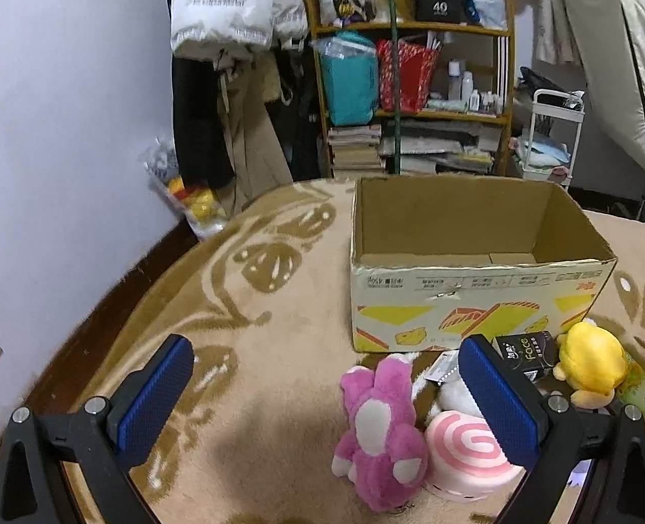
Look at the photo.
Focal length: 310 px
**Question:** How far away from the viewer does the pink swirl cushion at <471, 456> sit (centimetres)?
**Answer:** 16.0 cm.

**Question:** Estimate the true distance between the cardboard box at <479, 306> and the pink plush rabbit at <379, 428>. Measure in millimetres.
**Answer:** 121 mm.

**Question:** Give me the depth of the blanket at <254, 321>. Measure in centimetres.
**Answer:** 34.0 cm.

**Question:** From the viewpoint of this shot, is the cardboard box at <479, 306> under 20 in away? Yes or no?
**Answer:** Yes.

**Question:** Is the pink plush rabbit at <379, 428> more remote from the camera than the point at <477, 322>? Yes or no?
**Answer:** No.

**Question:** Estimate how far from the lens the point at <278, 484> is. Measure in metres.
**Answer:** 0.200 m.

